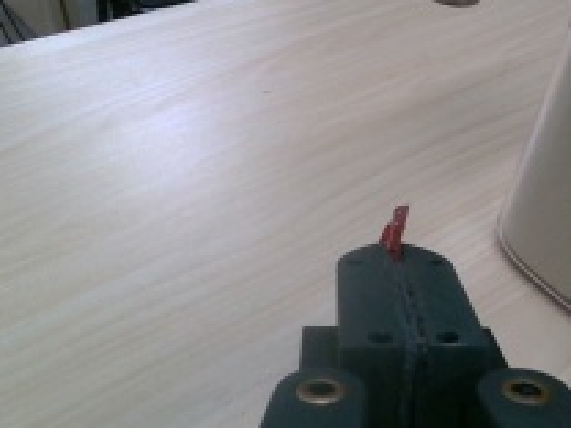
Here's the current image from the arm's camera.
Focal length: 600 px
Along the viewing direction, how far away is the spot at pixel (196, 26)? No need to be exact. around 44 centimetres
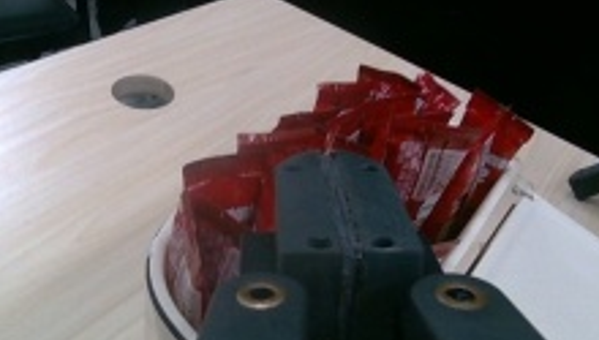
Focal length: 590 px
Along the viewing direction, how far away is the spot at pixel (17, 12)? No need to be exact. around 98 centimetres
